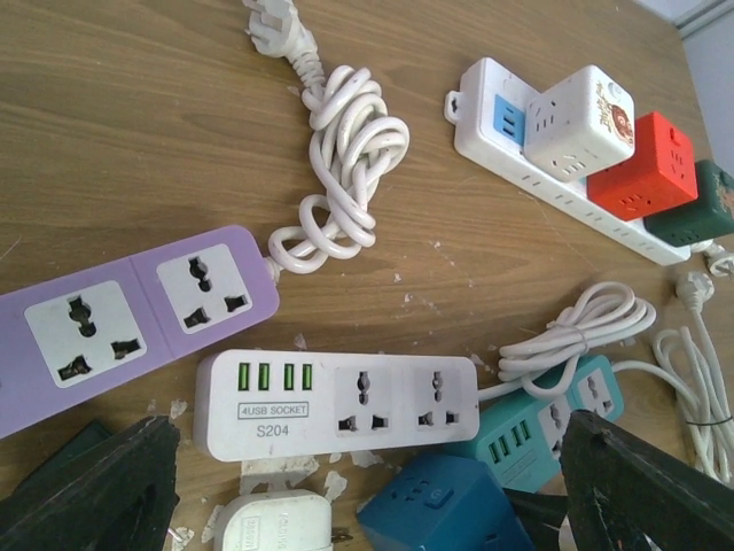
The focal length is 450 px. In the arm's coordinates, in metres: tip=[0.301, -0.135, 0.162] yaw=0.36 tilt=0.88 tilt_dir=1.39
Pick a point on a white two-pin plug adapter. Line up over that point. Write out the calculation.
White two-pin plug adapter: pixel (276, 521)
Going straight down, the gripper lands at: (221, 426)
Gap right in the image: about 0.032 m
Gap up in the image: about -0.044 m
Image right, in the arm's axes = (cos(yaw), sin(yaw)) = (cos(0.36), sin(0.36)) = (0.936, 0.352)
Image up, in the arm's axes = (-sin(yaw), cos(yaw)) = (-0.352, 0.936)
Move = gap right * image right + gap up * image up = 0.032 * (0.936, 0.352) + (-0.044) * (-0.352, 0.936) = (0.045, -0.030) m
Target = tip + move = (0.301, -0.135) + (0.045, -0.030) = (0.346, -0.165) m
Length of the move = sqrt(0.045^2 + (-0.030)^2) = 0.054 m
Already lined up (within 0.02 m)? 0.054 >= 0.02, so no
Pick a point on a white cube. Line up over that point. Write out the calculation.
White cube: pixel (579, 123)
Going straight down, the gripper lands at: (221, 426)
Gap right in the image: about 0.212 m
Gap up in the image: about 0.192 m
Image right, in the arm's axes = (cos(yaw), sin(yaw)) = (cos(0.36), sin(0.36)) = (0.936, 0.352)
Image up, in the arm's axes = (-sin(yaw), cos(yaw)) = (-0.352, 0.936)
Move = gap right * image right + gap up * image up = 0.212 * (0.936, 0.352) + 0.192 * (-0.352, 0.936) = (0.131, 0.254) m
Target = tip + move = (0.301, -0.135) + (0.131, 0.254) = (0.432, 0.119) m
Length of the move = sqrt(0.131^2 + 0.254^2) = 0.286 m
Already lined up (within 0.02 m)? 0.286 >= 0.02, so no
